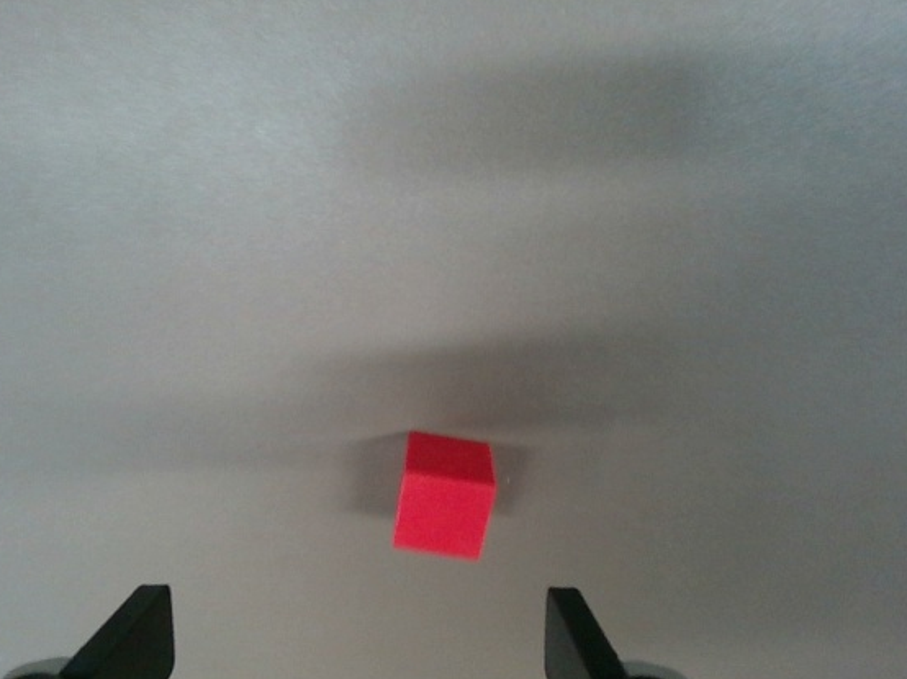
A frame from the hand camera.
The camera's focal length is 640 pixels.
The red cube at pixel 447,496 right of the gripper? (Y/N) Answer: Y
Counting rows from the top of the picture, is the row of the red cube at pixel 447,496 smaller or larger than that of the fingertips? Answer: smaller
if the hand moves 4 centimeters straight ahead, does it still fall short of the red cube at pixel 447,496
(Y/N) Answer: Y
